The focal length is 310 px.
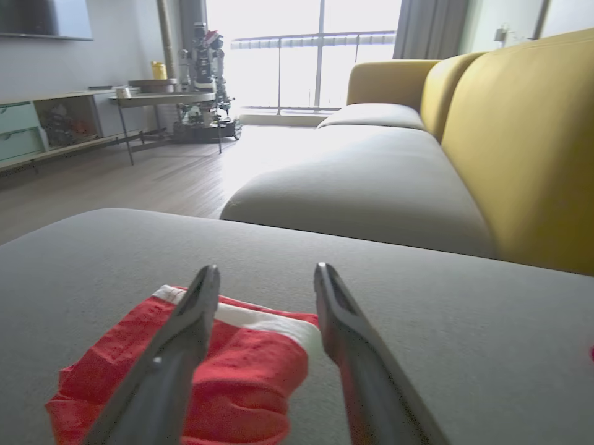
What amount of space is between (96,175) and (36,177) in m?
0.452

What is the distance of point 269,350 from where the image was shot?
0.647 ft

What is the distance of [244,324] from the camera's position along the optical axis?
0.217m

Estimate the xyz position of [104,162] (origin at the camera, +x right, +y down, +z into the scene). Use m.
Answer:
(-1.453, -0.452, 2.141)

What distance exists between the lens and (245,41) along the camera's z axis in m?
3.291

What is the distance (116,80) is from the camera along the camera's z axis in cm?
251.2

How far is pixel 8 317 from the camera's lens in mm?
285

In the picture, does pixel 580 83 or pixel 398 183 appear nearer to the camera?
pixel 580 83

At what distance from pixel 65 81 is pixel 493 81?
2759 millimetres

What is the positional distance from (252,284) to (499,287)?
27.3 cm

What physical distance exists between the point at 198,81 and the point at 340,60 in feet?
4.890

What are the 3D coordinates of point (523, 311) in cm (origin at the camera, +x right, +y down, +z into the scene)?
(22.2, 8.8, 32.3)

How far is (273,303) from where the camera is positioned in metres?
0.313

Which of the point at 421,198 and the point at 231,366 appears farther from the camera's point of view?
the point at 421,198

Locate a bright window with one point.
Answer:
(297, 55)

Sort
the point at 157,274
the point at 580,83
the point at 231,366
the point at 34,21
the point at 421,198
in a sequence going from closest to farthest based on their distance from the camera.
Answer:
the point at 231,366, the point at 157,274, the point at 580,83, the point at 421,198, the point at 34,21

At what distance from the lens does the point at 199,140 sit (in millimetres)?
2671

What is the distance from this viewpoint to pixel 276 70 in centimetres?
332.5
